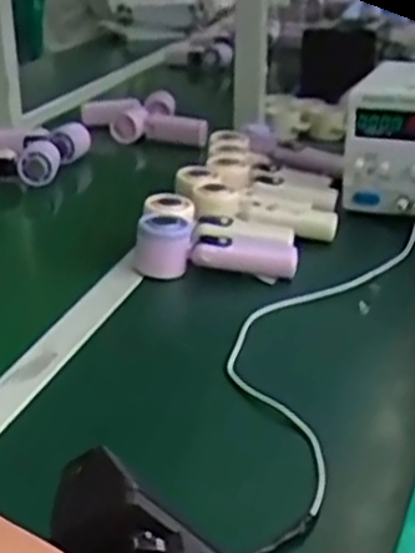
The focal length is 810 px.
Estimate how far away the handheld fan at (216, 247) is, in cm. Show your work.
Opposite edges: (134, 247), (298, 253)
Actual span ≈ 18.0 cm
Span in pixels = √((298 − 134)² + (253 − 247)²) = 164 px
Distance from the camera = focal length × actual span ÷ span in pixels = 810 × 18.0 ÷ 164 = 88.9 cm
